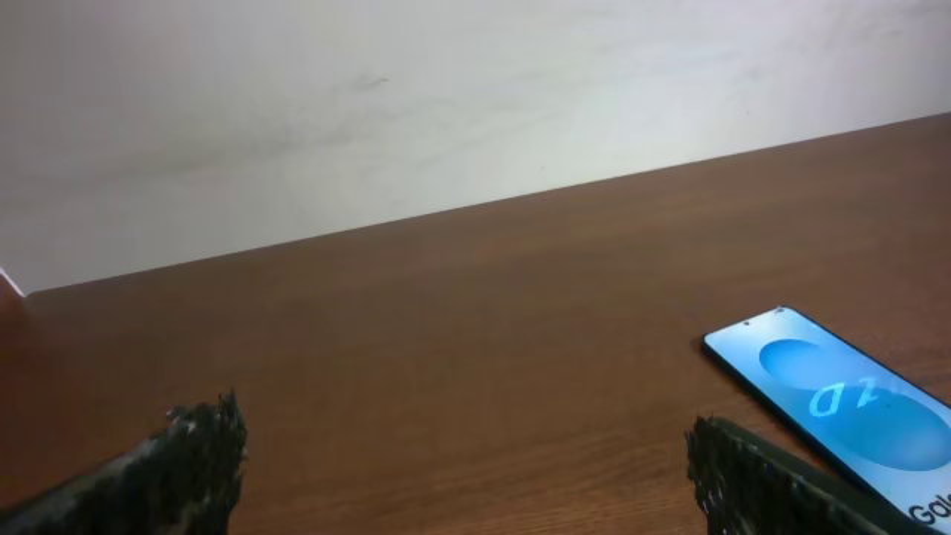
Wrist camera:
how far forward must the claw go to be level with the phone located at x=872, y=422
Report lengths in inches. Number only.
4.9
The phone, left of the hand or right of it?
right
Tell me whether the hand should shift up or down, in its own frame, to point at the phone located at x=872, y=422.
down
